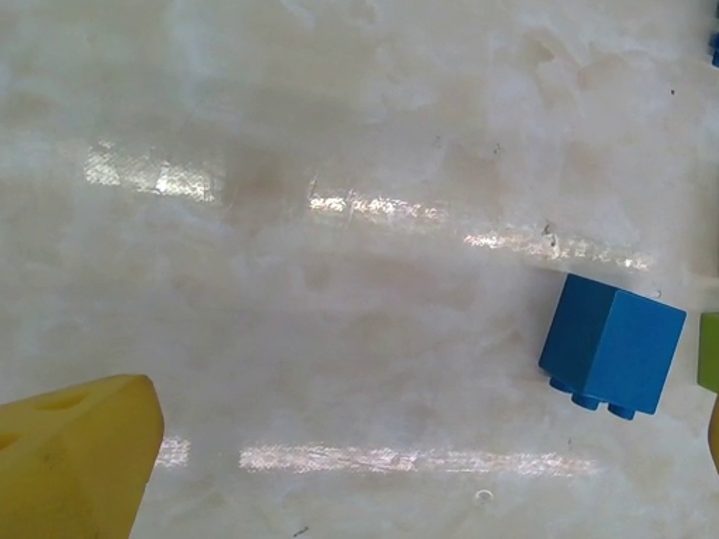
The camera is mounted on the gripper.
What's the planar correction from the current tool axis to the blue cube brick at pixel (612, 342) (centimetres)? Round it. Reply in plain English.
To center the blue cube brick at pixel (612, 342) on the tool axis, the gripper moves 6 centimetres to the right and 5 centimetres down.

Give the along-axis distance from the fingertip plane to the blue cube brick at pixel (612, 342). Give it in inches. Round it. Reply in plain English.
Projected onto the approach axis, the distance from the fingertips to the blue cube brick at pixel (612, 342) comes to 3 inches.

